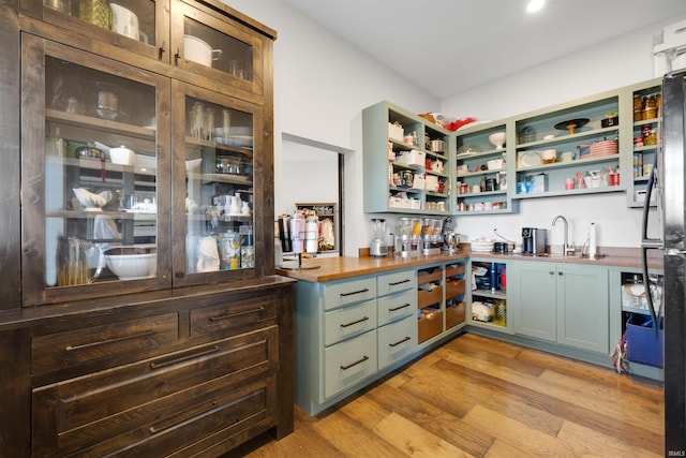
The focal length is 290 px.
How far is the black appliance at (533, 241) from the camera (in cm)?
299.6
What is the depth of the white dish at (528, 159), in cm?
316.8
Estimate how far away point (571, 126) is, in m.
2.908
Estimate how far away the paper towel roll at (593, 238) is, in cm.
272.1
